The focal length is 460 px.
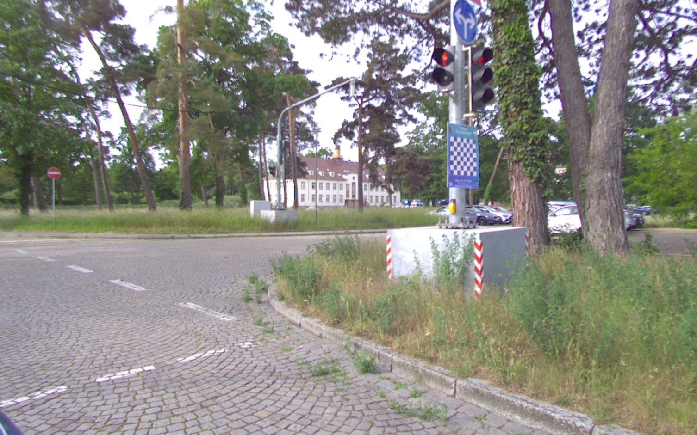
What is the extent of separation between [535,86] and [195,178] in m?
30.4

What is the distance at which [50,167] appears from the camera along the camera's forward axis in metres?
28.8

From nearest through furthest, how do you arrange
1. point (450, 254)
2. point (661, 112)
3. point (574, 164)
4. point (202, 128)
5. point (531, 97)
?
1. point (450, 254)
2. point (531, 97)
3. point (574, 164)
4. point (661, 112)
5. point (202, 128)

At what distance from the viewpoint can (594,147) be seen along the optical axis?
8.58 meters

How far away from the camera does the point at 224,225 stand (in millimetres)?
24361

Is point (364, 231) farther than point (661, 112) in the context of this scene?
Yes

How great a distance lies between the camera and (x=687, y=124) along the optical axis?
25.2 m

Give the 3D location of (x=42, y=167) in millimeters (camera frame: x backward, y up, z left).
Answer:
(-28406, 2973, 18485)

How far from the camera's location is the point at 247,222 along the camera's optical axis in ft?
81.0

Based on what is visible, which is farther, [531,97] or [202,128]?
[202,128]

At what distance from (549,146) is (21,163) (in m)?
29.8

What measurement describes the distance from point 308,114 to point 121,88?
34604mm

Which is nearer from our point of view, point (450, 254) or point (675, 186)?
point (450, 254)

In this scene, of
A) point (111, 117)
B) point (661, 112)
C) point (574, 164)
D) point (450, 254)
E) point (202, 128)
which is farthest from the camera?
point (111, 117)

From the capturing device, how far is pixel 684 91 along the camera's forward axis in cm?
1202

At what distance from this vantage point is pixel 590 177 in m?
8.57

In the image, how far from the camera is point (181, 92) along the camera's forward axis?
89.2ft

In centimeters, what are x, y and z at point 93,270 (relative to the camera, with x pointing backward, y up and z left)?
(-1066, -115, 574)

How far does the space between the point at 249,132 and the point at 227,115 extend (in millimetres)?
4883

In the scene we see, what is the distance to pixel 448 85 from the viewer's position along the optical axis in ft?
19.5

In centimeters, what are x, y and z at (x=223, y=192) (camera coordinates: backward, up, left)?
(-3651, 193, 981)

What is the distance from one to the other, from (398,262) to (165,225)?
1906 cm

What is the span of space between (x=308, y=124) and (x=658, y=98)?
2175 inches
